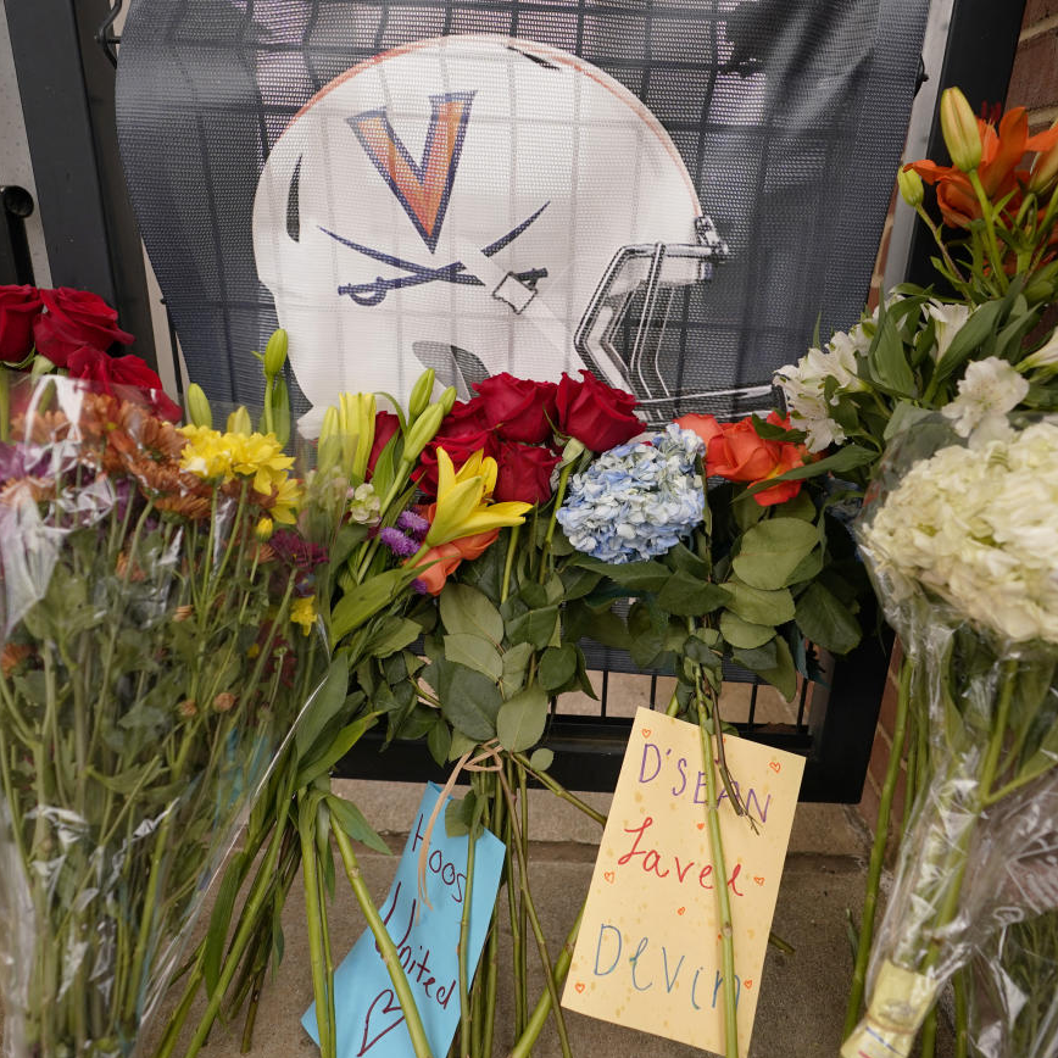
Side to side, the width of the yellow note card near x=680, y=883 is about 5.0 inches.
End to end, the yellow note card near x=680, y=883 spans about 8.2 inches.
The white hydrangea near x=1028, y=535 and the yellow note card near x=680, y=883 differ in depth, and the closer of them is the white hydrangea.
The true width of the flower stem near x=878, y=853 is 0.3 inches.
